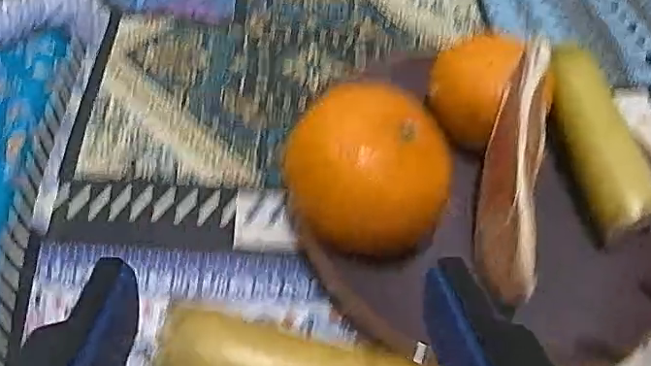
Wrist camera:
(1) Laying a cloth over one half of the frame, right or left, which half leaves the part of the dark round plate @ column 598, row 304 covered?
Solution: Right
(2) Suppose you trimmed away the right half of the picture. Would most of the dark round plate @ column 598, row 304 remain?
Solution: No
